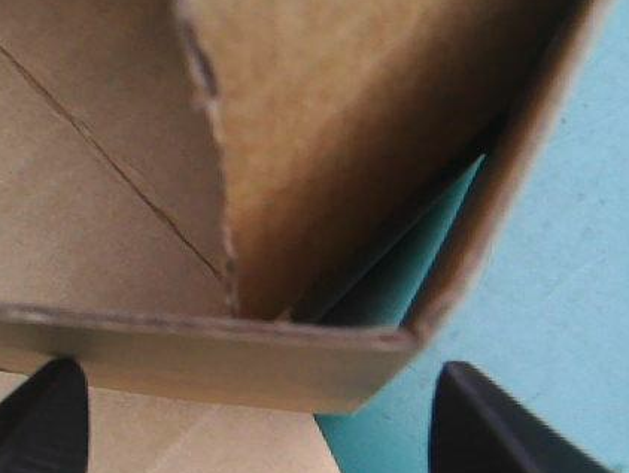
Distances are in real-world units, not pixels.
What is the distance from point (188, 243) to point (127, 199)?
0.029 metres

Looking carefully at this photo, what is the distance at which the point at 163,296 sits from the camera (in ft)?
0.840

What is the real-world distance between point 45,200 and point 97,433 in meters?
0.085

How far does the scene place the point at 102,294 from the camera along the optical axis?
25.5cm

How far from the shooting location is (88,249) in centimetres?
25.9

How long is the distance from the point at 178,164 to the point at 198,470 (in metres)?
0.106

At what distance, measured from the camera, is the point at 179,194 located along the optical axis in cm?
26.2

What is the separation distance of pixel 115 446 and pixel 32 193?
0.096 metres

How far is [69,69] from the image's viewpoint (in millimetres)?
272

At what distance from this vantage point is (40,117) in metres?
0.269

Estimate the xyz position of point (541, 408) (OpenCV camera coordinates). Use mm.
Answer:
(74, 56, 252)

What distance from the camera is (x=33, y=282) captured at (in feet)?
0.839

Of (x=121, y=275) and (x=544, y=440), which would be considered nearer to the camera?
(x=544, y=440)

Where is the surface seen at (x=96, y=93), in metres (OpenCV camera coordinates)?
(-0.082, -0.054, 0.270)

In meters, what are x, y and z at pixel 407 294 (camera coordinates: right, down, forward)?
(0.032, 0.020, 0.258)

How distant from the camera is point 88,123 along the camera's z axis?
0.268m

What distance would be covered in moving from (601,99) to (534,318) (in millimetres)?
84

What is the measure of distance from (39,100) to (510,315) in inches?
7.36

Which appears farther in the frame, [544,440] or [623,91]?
[623,91]

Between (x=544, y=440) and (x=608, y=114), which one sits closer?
(x=544, y=440)

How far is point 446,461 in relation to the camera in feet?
0.377
